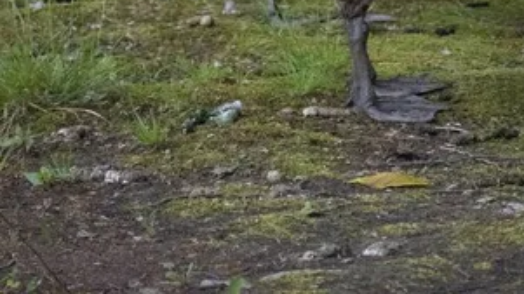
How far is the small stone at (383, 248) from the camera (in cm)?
846.1
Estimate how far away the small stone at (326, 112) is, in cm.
1100.0
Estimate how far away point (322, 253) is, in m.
8.41
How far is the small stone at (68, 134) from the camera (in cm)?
1040.6
